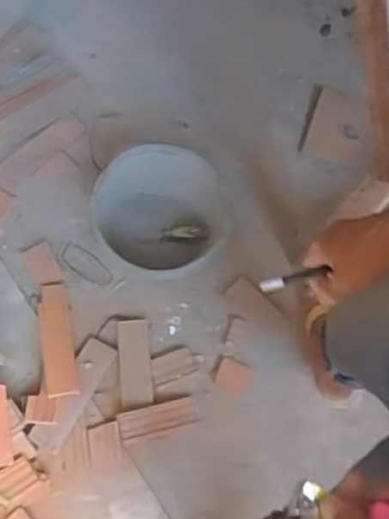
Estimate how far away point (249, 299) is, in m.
1.292
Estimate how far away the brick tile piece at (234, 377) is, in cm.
125.6
